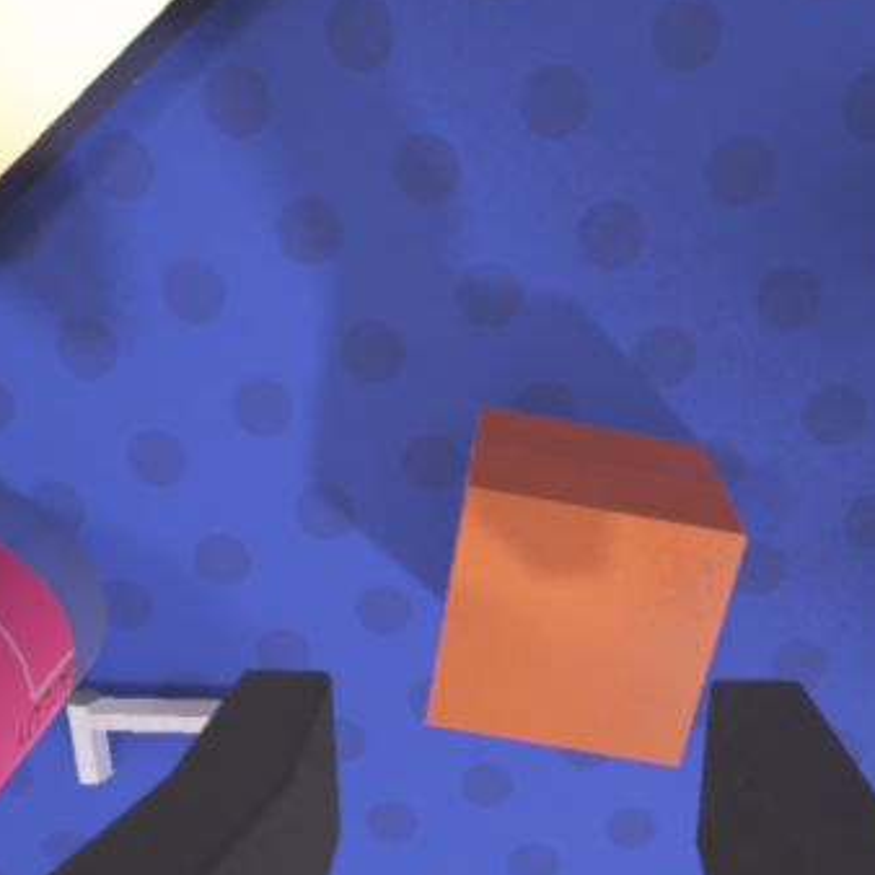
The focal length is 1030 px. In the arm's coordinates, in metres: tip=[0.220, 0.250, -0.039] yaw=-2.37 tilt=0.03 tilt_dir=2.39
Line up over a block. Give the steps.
Block: at (583, 588)
Going straight down, the gripper lands at: (520, 629)
Gap right in the picture ≈ 0.008 m
Gap up in the picture ≈ 0.006 m
Picture right, in the arm's axes = (cos(yaw), sin(yaw)) = (cos(-2.37), sin(-2.37)) = (-0.717, -0.697)
Picture up, in the arm's axes = (-sin(yaw), cos(yaw)) = (0.697, -0.717)
Move = gap right × picture right + gap up × picture up = 0.008 × (-0.717, -0.697) + 0.006 × (0.697, -0.717) = (-0.002, -0.010) m
New position = tip + move = (0.220, 0.250) + (-0.002, -0.010) = (0.218, 0.240) m
Distance to move = √((-0.002)² + (-0.010)²) = 0.010 m
Lined up to begin with (within 0.02 m)? 0.010 < 0.02, so yes
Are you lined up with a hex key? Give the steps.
Hex key: at (125, 715)
Going straight down, the gripper lands at: (520, 629)
Gap right in the picture ≈ -0.071 m
Gap up in the picture ≈ -0.037 m
Picture right, in the arm's axes = (cos(yaw), sin(yaw)) = (cos(-2.37), sin(-2.37)) = (-0.717, -0.697)
Picture up, in the arm's axes = (-sin(yaw), cos(yaw)) = (0.697, -0.717)
Move = gap right × picture right + gap up × picture up = -0.071 × (-0.717, -0.697) + (-0.037) × (0.697, -0.717) = (0.025, 0.076) m
New position = tip + move = (0.220, 0.250) + (0.025, 0.076) = (0.245, 0.326) m
Distance to move = √(0.025² + 0.076²) = 0.080 m
Lined up (within 0.02 m)? 0.080 ≥ 0.02, so no
